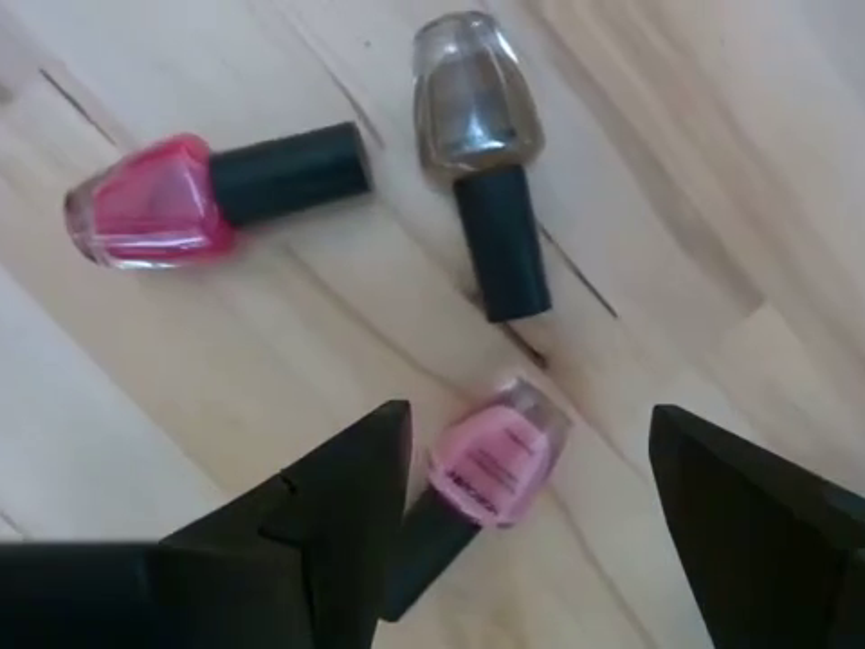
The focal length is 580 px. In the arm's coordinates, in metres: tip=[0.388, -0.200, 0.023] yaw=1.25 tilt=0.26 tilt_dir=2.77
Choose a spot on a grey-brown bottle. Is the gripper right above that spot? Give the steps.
Grey-brown bottle: pixel (480, 145)
Where the gripper would land: (515, 386)
Offset right in the picture ~ -0.009 m
Offset up in the picture ~ 0.055 m
Picture right, in the arm's axes = (cos(yaw), sin(yaw)) = (cos(1.25), sin(1.25)) = (0.315, 0.949)
Picture up, in the arm's axes = (-sin(yaw), cos(yaw)) = (-0.949, 0.315)
Move = offset right * picture right + offset up * picture up = -0.009 * (0.315, 0.949) + 0.055 * (-0.949, 0.315) = (-0.055, 0.009) m
New position = tip + move = (0.388, -0.200) + (-0.055, 0.009) = (0.333, -0.191) m
Distance to move = sqrt((-0.055)**2 + 0.009**2) = 0.056 m
Lined up (within 0.02 m)? 0.056 >= 0.02, so no
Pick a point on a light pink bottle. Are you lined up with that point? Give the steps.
Light pink bottle: pixel (485, 462)
Where the gripper would land: (515, 386)
Offset right in the picture ~ -0.007 m
Offset up in the picture ~ -0.016 m
Picture right, in the arm's axes = (cos(yaw), sin(yaw)) = (cos(1.25), sin(1.25)) = (0.315, 0.949)
Picture up, in the arm's axes = (-sin(yaw), cos(yaw)) = (-0.949, 0.315)
Move = offset right * picture right + offset up * picture up = -0.007 * (0.315, 0.949) + (-0.016) * (-0.949, 0.315) = (0.013, -0.012) m
New position = tip + move = (0.388, -0.200) + (0.013, -0.012) = (0.401, -0.212) m
Distance to move = sqrt(0.013**2 + (-0.012)**2) = 0.018 m
Lined up (within 0.02 m)? 0.018 < 0.02, so yes
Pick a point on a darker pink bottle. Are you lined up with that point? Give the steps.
Darker pink bottle: pixel (208, 188)
Where the gripper would land: (515, 386)
Offset right in the picture ~ -0.068 m
Offset up in the picture ~ 0.046 m
Picture right, in the arm's axes = (cos(yaw), sin(yaw)) = (cos(1.25), sin(1.25)) = (0.315, 0.949)
Picture up, in the arm's axes = (-sin(yaw), cos(yaw)) = (-0.949, 0.315)
Move = offset right * picture right + offset up * picture up = -0.068 * (0.315, 0.949) + 0.046 * (-0.949, 0.315) = (-0.065, -0.050) m
New position = tip + move = (0.388, -0.200) + (-0.065, -0.050) = (0.323, -0.250) m
Distance to move = sqrt((-0.065)**2 + (-0.050)**2) = 0.082 m
Lined up (within 0.02 m)? 0.082 >= 0.02, so no
